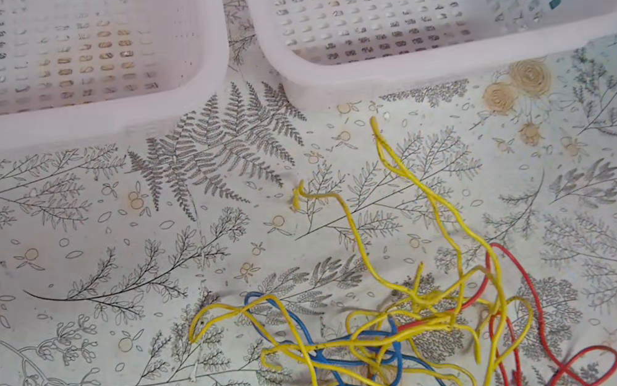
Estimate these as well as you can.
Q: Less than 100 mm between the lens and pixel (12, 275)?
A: no
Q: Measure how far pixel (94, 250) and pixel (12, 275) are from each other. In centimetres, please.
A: The distance is about 5.5 cm.
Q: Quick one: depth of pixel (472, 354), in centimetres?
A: About 31.4 cm.
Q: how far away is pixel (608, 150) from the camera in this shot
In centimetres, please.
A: Maybe 39.1 cm.
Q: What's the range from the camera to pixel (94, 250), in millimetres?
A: About 281 mm.
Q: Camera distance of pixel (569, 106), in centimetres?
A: Estimated at 39.7 cm.
